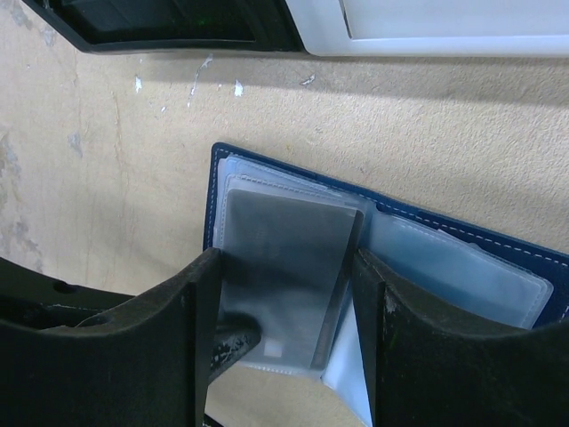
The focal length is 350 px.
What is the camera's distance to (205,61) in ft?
0.544

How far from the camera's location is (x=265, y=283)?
0.148 metres

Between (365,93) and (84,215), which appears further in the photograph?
(84,215)

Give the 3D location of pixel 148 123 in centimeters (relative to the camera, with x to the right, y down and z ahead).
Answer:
(-8.2, -5.4, 19.9)

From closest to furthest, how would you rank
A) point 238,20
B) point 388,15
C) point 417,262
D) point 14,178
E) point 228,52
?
1. point 388,15
2. point 238,20
3. point 417,262
4. point 228,52
5. point 14,178

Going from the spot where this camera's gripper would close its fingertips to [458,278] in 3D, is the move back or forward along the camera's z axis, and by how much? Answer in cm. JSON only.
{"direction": "back", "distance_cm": 2.8}

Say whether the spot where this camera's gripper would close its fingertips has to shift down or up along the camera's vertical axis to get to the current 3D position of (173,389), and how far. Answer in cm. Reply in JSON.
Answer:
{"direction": "down", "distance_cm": 2.7}

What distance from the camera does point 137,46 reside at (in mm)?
142

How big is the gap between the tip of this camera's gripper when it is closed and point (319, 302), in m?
0.025

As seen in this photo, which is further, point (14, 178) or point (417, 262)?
point (14, 178)

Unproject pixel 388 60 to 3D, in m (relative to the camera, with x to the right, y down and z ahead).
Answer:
(0.035, -0.057, 0.125)

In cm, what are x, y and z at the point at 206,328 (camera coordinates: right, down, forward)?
(-2.8, 3.7, 11.8)

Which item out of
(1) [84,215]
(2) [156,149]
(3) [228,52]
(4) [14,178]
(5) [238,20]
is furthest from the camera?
(4) [14,178]

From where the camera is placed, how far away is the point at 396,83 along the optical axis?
12.5 centimetres

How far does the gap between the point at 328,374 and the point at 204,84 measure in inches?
6.00

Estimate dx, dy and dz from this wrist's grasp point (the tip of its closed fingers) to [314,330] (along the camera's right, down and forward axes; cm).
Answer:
(1.2, 3.4, 0.7)

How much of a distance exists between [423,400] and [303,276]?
0.077 m

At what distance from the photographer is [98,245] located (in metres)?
0.268

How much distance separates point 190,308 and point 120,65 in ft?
0.535

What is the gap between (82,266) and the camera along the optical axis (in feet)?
0.961

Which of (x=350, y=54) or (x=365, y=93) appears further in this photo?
(x=365, y=93)

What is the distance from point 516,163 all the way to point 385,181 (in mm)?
44

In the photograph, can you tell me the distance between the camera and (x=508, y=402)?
49mm

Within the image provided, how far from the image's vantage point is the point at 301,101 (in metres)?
0.147

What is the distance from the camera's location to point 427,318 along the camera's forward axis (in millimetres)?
75

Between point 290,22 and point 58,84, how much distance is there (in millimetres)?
210

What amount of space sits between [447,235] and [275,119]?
0.283 ft
